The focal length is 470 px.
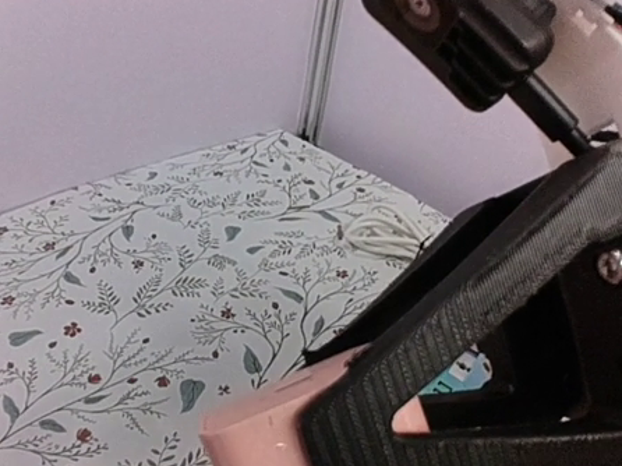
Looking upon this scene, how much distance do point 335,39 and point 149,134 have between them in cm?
35.9

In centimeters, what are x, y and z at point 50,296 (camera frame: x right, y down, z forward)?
(-24.5, 5.8, 40.0)

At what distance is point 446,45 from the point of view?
0.109 metres

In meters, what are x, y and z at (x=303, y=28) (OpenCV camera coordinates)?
(-0.009, -0.335, 0.733)

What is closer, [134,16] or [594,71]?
[594,71]

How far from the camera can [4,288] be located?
395 millimetres

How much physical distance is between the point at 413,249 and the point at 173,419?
0.355 meters

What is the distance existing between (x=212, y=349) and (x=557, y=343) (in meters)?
0.319

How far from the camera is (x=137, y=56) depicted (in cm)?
54.1

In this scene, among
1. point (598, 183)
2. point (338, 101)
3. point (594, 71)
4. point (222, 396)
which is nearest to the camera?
point (598, 183)

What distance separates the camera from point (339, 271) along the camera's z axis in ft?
1.671

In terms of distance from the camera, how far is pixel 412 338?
0.076 m

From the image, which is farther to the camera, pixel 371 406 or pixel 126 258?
pixel 126 258

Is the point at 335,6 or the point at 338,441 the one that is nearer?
the point at 338,441

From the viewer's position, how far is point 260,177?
65.2cm

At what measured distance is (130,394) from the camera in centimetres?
33.3

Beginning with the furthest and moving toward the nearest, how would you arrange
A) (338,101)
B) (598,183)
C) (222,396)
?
(338,101) → (222,396) → (598,183)

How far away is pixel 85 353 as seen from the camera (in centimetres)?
35.6

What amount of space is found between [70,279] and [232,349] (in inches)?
7.08

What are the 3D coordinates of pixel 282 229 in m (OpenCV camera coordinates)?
(-0.034, -0.004, 0.558)

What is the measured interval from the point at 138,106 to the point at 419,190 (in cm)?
44.5

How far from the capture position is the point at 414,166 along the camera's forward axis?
0.749 meters

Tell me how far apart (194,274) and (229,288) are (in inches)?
1.54
